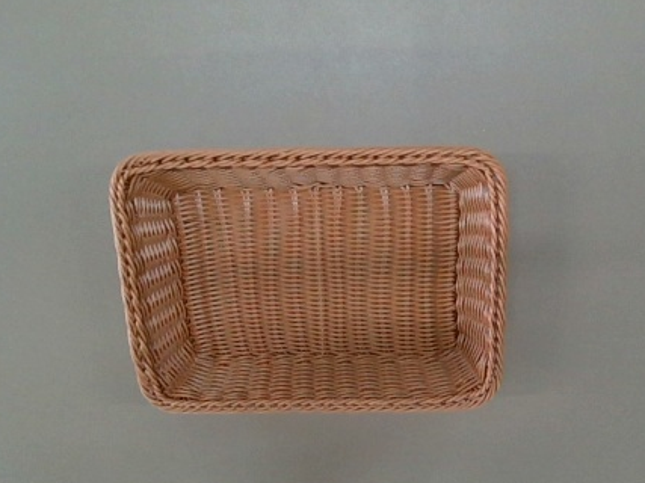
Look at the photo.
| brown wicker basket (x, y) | (310, 163) |
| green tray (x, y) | not in this picture |
